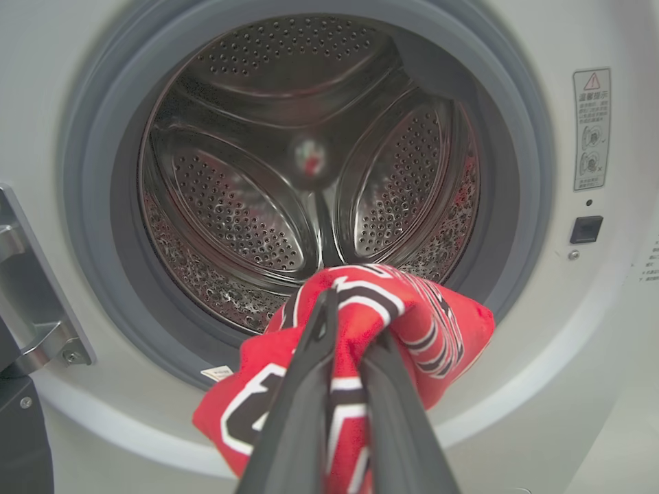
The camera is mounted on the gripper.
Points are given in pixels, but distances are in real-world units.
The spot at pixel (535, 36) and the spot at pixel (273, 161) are four hundred twenty-eight millimetres apart.
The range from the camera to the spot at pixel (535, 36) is one hundred eighty-nine millimetres.
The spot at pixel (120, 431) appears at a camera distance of two hundred seventy-two millimetres.
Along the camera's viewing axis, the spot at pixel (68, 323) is two hundred thirty-four millimetres out.
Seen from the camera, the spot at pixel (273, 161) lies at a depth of five hundred sixty-four millimetres.
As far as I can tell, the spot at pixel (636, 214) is two hundred thirty-two millimetres from the camera.
